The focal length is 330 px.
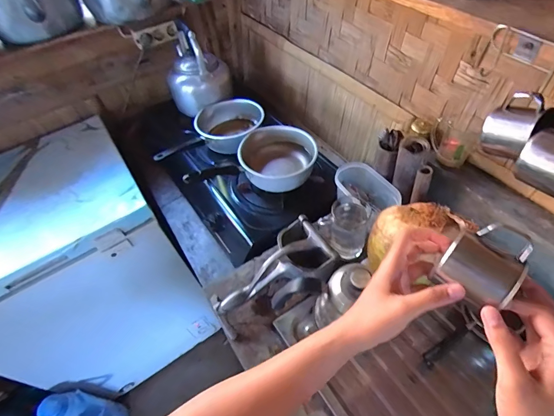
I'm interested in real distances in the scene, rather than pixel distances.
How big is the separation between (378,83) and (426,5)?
36.5 cm

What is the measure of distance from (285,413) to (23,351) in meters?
1.026

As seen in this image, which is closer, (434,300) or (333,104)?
(434,300)

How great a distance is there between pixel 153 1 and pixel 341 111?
62.8 centimetres

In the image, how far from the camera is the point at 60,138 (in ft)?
3.884

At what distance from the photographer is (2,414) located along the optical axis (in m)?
1.165

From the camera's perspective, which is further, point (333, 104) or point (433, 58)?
point (333, 104)

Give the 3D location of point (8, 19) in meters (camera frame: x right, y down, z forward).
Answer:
(-0.673, -0.477, 0.912)

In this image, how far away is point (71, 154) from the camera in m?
1.143

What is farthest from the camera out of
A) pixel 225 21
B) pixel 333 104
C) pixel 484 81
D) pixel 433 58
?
pixel 225 21

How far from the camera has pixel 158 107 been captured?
1193 mm

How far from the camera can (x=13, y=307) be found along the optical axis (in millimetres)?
893

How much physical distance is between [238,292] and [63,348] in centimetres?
83.2

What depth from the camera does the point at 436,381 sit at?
55.0 centimetres

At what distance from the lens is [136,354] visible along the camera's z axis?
4.327 feet

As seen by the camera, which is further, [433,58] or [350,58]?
[350,58]

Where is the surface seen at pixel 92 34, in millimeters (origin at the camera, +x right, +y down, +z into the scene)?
(-551, -524, 1065)

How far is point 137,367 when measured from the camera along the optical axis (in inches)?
53.73

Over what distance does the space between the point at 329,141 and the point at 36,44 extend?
34.55 inches

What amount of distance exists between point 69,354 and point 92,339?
0.248 feet

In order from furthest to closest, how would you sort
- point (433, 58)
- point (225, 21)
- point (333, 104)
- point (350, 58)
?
point (225, 21) > point (333, 104) > point (350, 58) > point (433, 58)

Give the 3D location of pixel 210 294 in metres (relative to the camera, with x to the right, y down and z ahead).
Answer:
(-0.133, 0.178, 0.689)

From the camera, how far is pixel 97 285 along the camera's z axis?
1.011 meters
